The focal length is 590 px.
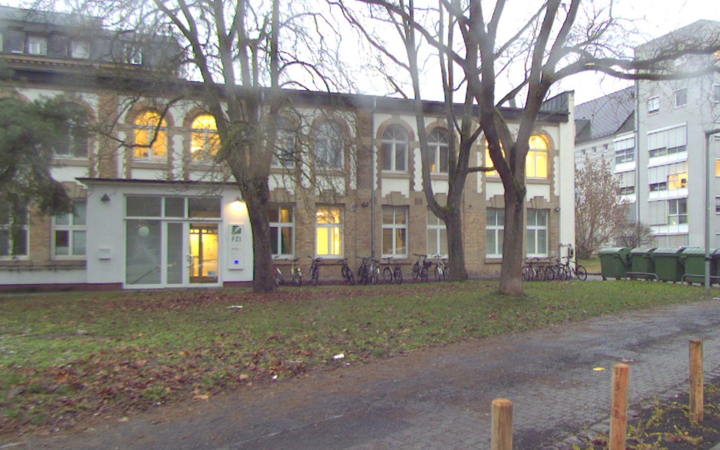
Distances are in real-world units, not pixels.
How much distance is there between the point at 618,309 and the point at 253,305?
790 centimetres

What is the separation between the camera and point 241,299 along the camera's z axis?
1508 centimetres

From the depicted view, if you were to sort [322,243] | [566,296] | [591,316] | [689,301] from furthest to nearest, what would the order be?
[322,243] > [566,296] > [689,301] > [591,316]

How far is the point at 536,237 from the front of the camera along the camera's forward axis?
2745 cm

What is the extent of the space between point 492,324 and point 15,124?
1333cm

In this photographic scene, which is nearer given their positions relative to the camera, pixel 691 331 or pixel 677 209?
pixel 691 331

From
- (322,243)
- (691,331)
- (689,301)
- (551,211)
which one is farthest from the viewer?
(322,243)

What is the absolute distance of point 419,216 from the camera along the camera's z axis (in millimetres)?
25964

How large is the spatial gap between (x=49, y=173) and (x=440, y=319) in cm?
1457

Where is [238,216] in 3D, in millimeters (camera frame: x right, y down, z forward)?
(-4427, -297, 22283)

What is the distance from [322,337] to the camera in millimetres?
8347

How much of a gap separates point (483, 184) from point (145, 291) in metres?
15.3

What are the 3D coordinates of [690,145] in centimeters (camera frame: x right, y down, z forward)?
(2841, -657, 4864)

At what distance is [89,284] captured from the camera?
69.4 feet

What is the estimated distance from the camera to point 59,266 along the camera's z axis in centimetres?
2240

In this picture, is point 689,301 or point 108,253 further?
point 108,253

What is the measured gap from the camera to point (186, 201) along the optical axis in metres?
22.0

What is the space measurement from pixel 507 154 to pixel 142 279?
15872mm

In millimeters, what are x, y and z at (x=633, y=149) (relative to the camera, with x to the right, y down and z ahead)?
(27712, -7390, 57863)

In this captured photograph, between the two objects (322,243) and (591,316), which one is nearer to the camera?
(591,316)

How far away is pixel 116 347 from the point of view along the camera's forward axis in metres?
8.08

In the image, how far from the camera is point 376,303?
12929mm

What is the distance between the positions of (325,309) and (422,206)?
1467 cm
